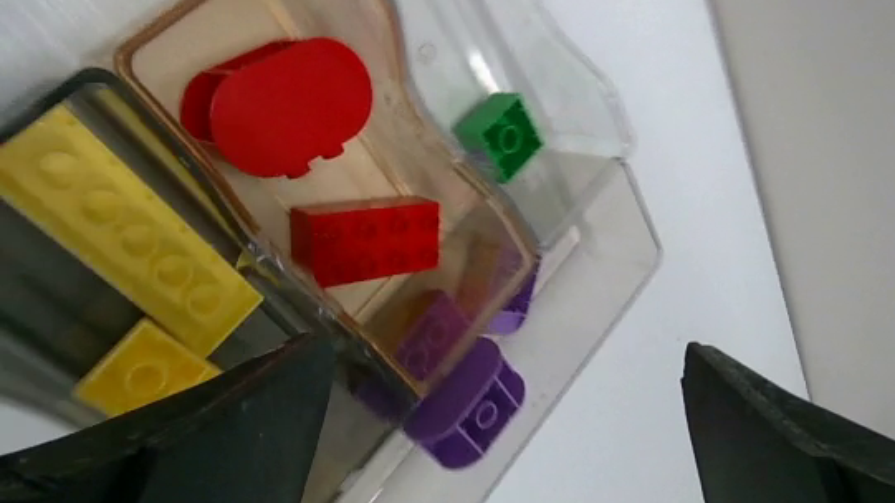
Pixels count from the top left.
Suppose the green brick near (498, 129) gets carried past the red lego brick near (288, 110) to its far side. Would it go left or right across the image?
left

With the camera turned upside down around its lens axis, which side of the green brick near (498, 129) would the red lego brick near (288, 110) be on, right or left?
right

